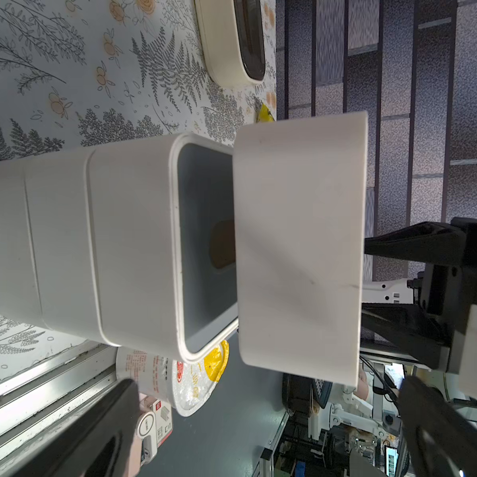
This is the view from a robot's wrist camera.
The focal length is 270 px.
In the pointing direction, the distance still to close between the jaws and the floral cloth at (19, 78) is 18.6 centimetres.
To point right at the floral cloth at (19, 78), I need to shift 20.0 centimetres to the left and 9.7 centimetres up.
